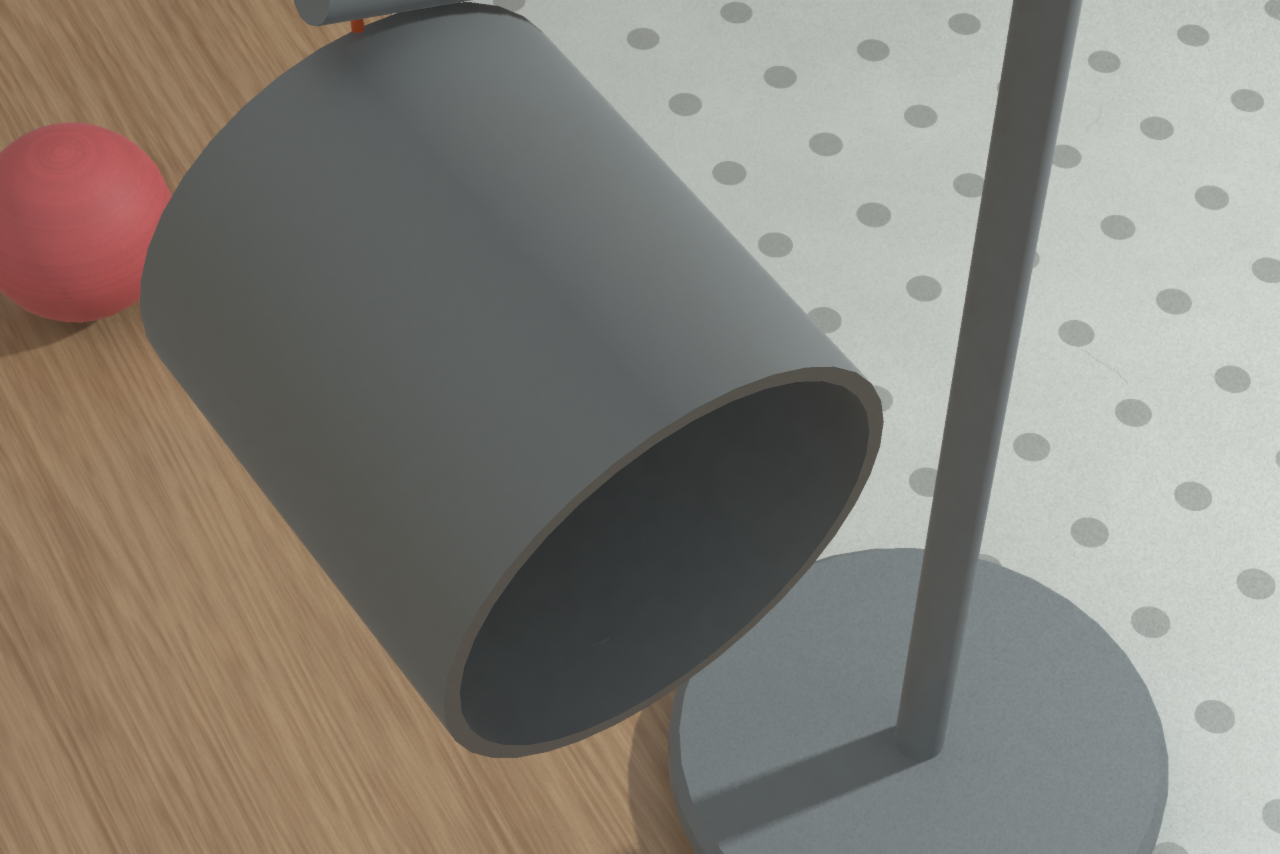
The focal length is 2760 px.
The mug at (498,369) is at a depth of forty-one centimetres.
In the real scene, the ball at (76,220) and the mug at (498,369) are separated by forty-seven centimetres, point to point.
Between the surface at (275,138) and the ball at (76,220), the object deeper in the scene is the ball at (76,220).
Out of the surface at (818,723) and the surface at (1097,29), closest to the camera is the surface at (818,723).
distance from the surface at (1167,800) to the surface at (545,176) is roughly forty-two centimetres
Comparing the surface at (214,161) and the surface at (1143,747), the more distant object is the surface at (1143,747).
